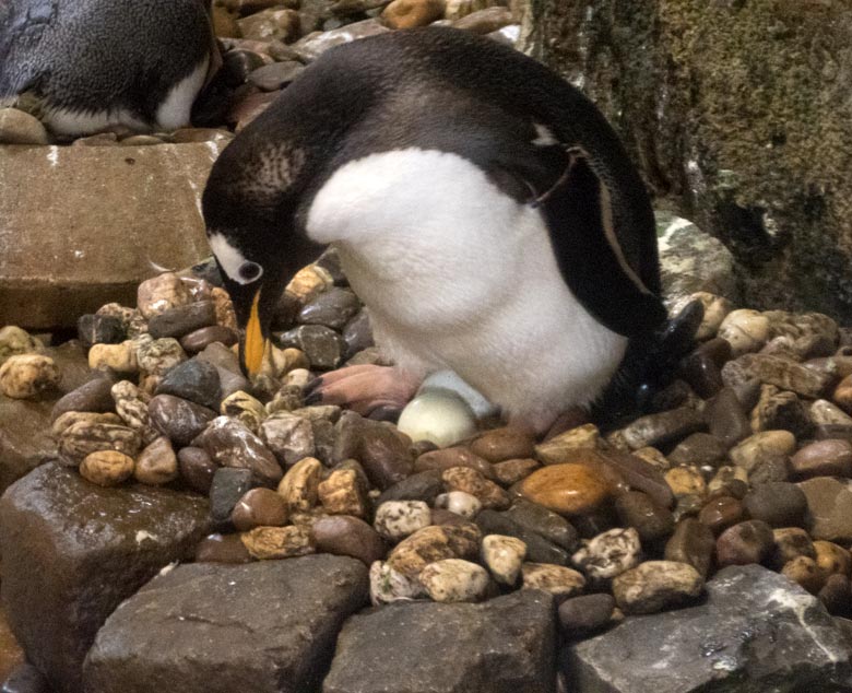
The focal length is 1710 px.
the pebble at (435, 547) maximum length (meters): 0.07
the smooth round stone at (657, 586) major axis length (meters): 0.07
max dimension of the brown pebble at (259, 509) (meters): 0.05
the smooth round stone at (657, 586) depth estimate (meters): 1.23
